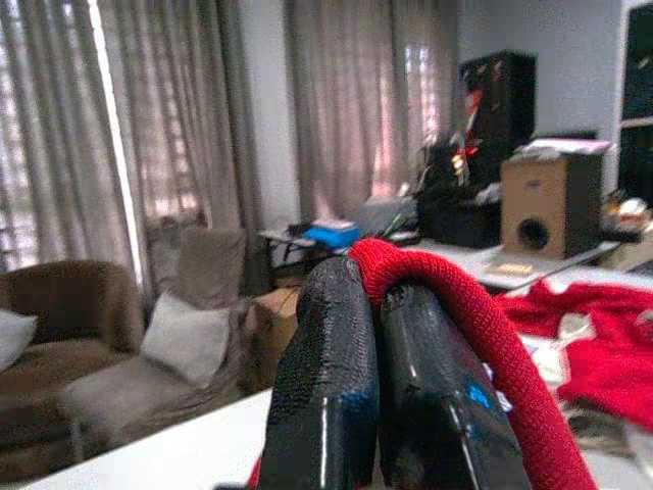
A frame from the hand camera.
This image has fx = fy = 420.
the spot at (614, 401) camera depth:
0.516 meters
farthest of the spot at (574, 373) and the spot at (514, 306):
the spot at (514, 306)
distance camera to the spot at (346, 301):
0.073 meters
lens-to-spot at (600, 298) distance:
0.799 meters
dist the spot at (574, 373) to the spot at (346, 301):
0.644 meters
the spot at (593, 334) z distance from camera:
0.701 meters
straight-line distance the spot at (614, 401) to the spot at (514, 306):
0.419 meters
